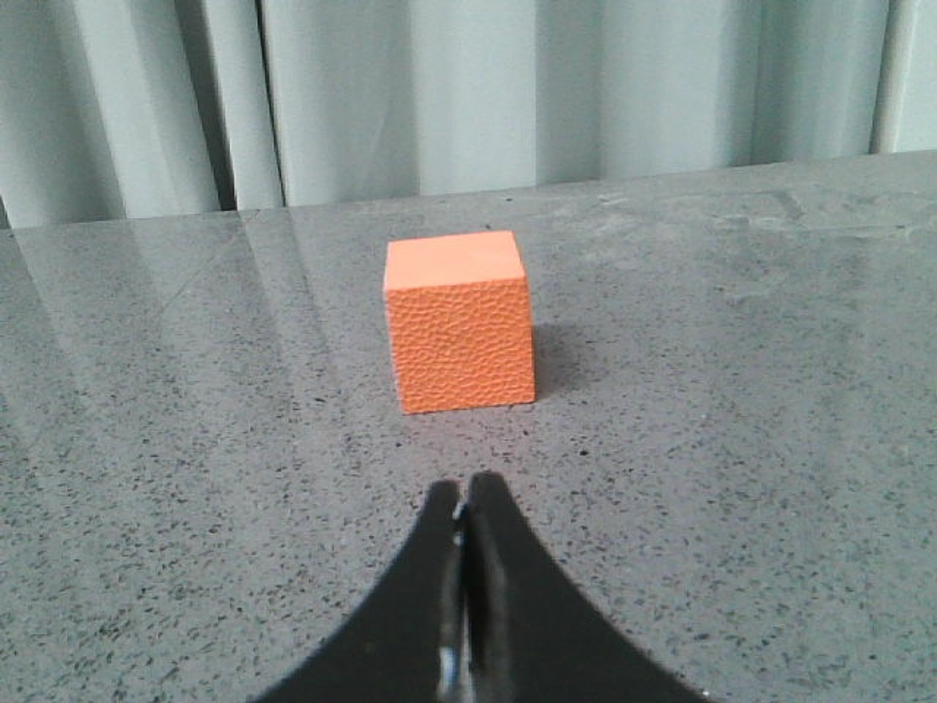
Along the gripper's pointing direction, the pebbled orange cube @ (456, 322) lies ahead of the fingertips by 18.1 cm.
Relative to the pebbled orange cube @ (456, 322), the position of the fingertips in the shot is lower.
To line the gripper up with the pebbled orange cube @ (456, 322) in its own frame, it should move 0.7 cm to the left and 2.9 cm down.
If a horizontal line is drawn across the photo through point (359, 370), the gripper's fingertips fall below it.
